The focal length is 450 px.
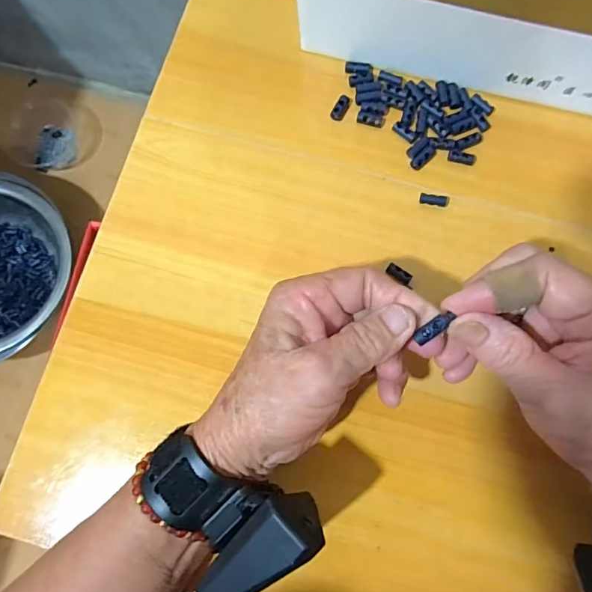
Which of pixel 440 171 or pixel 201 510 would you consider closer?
pixel 201 510

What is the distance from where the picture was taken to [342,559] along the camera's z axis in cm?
28.2

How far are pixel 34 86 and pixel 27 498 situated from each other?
927 millimetres

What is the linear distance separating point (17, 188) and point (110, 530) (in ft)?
2.437

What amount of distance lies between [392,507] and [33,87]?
1053 mm

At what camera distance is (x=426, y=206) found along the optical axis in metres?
0.321

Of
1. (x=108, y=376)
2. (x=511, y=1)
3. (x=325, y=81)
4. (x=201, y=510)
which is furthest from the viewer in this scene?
(x=325, y=81)

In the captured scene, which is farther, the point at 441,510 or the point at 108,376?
the point at 108,376

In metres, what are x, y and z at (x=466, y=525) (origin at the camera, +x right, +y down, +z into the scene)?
(0.108, 0.144, 0.279)

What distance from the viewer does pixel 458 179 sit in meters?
0.325

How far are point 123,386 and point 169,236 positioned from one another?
0.353ft

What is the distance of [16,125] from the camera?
89.7cm

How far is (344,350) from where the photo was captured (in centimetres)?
21.4

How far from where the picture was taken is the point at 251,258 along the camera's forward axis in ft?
1.067

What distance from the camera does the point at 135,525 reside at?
9.05 inches

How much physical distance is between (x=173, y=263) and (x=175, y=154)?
8.5 cm

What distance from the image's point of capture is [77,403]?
0.312m

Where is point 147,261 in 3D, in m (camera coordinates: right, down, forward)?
(-0.105, -0.024, 0.327)

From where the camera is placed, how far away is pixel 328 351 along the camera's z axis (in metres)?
0.212

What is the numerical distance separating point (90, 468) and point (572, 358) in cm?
29.4

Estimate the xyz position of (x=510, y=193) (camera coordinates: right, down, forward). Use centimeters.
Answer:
(15.6, -7.4, 32.3)

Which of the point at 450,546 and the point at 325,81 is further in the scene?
the point at 325,81

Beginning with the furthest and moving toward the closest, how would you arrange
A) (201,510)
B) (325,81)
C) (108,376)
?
(325,81)
(108,376)
(201,510)
